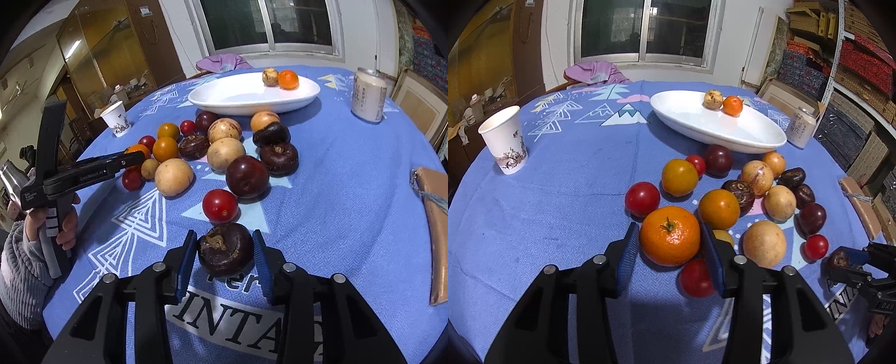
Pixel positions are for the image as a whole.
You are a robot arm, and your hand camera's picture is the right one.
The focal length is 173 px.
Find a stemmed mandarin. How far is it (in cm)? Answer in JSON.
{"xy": [670, 235], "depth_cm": 10.6}
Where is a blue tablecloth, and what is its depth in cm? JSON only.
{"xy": [566, 179], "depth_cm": 18.2}
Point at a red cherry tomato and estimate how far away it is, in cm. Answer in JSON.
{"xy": [696, 278], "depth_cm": 10.0}
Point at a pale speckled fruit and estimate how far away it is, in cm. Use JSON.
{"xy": [713, 99], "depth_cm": 34.0}
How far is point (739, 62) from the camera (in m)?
1.134
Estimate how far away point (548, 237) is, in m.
0.128
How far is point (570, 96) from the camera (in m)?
0.384
